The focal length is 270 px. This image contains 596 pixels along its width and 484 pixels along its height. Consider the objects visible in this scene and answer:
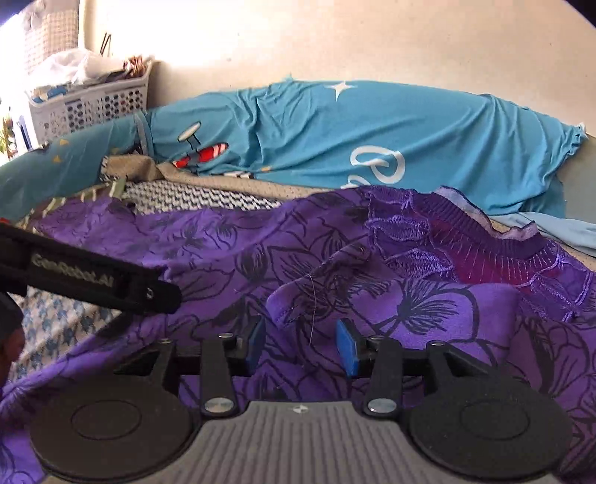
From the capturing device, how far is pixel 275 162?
41.9cm

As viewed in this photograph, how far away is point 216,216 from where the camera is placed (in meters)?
0.287

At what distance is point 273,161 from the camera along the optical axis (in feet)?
1.380

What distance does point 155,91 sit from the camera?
2.130 ft

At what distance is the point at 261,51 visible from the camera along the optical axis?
44.2 cm

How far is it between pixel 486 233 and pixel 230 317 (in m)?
0.241

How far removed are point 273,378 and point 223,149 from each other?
0.438 m

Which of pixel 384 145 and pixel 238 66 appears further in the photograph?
pixel 238 66

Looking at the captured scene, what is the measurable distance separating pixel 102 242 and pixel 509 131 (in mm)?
511

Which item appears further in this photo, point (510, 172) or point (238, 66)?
point (238, 66)

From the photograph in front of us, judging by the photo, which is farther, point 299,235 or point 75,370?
point 299,235

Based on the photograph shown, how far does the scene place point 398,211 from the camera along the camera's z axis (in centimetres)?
26.4

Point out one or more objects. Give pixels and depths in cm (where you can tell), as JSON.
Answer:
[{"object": "pale blue cloth", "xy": [551, 227]}, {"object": "white laundry basket", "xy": [97, 101], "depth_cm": 49.5}]

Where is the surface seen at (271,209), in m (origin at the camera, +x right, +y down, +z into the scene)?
(-0.031, -0.054, 0.307)

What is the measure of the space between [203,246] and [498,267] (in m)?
0.281

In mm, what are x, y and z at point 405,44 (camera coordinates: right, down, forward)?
(165, -332, 312)

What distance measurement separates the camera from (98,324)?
0.646 feet

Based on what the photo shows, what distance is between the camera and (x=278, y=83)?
40.1 centimetres
